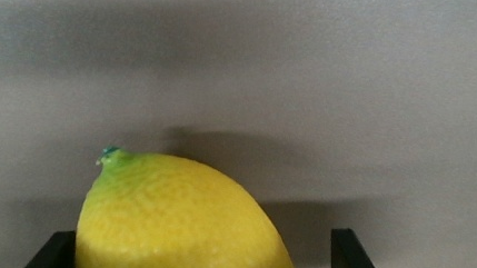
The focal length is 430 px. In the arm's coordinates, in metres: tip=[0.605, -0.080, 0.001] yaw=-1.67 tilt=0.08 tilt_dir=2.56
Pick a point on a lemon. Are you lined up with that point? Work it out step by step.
Lemon: pixel (181, 250)
Spot straight below the gripper: (205, 236)
Gap right in the image: about -0.002 m
Gap up in the image: about 0.021 m (as if seen from straight overhead; perspective puts the point's pixel below the landing spot)
Image right, in the arm's axes = (cos(yaw), sin(yaw)) = (cos(-1.67), sin(-1.67)) = (-0.099, -0.995)
Image up, in the arm's axes = (-sin(yaw), cos(yaw)) = (0.995, -0.099)
Move = gap right * image right + gap up * image up = -0.002 * (-0.099, -0.995) + 0.021 * (0.995, -0.099) = (0.021, 0.000) m
Target = tip + move = (0.605, -0.080) + (0.021, 0.000) = (0.626, -0.080) m
Length of the move = sqrt(0.021^2 + 0.000^2) = 0.021 m
Lined up (within 0.02 m)? 0.021 >= 0.02, so no
